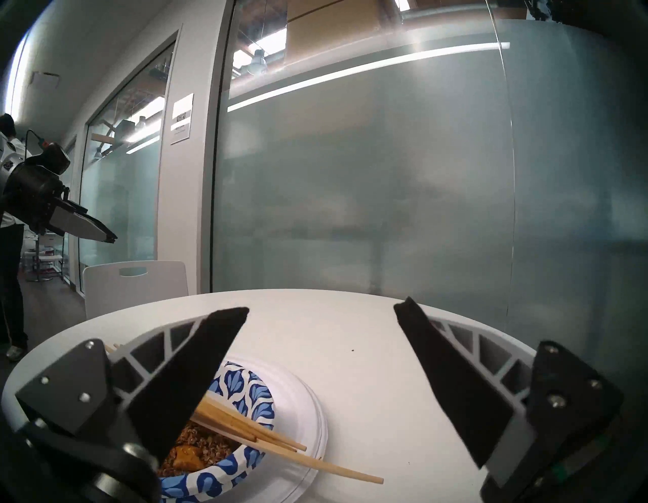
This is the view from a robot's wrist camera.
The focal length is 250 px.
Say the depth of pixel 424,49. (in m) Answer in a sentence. Pixel 424,49 is at a depth of 0.77m.
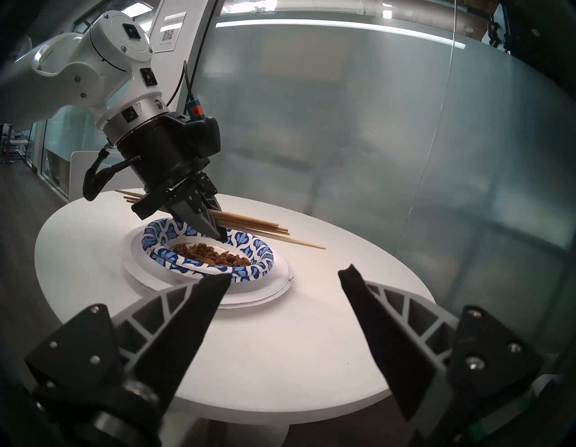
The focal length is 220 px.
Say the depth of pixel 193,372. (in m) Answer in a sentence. Pixel 193,372 is at a depth of 0.17m.
